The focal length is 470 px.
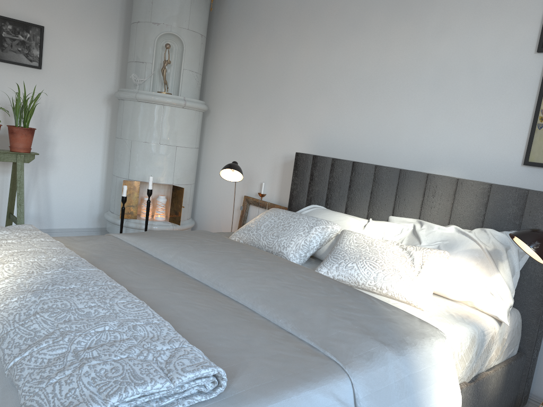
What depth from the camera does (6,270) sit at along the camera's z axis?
4.80 ft

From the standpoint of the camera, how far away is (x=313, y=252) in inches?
90.1

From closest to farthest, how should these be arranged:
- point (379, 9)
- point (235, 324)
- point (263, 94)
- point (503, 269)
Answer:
point (235, 324)
point (503, 269)
point (379, 9)
point (263, 94)

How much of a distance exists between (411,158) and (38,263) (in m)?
2.04

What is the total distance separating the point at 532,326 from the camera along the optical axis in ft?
6.90

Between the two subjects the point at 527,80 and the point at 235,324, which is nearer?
the point at 235,324

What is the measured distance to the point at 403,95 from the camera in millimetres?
2774

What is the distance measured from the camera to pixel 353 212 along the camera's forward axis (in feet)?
9.32

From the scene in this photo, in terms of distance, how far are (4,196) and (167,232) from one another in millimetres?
2170

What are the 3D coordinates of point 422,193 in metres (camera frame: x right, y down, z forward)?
(0.80, -0.10, 2.51)

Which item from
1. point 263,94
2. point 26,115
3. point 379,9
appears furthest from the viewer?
point 263,94

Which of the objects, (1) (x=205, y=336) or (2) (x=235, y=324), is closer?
(1) (x=205, y=336)

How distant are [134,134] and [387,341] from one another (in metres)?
2.90

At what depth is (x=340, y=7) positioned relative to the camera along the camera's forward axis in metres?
3.13

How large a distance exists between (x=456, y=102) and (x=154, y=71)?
230cm

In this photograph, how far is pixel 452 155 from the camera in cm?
255

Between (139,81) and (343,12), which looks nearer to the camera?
(343,12)

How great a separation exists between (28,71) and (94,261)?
8.59ft

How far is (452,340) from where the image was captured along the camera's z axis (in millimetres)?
1658

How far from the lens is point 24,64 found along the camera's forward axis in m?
3.65

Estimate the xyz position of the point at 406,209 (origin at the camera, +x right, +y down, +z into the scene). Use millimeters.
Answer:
(739, -14, 2574)

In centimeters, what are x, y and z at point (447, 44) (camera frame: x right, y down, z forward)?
(96, -92, 257)

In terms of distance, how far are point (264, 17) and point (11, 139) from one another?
2079 mm
